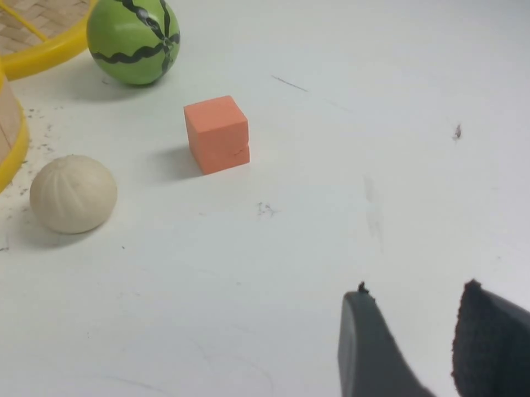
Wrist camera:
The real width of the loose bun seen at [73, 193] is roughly 4.9 cm.
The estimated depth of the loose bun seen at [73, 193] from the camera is 28.2 cm.
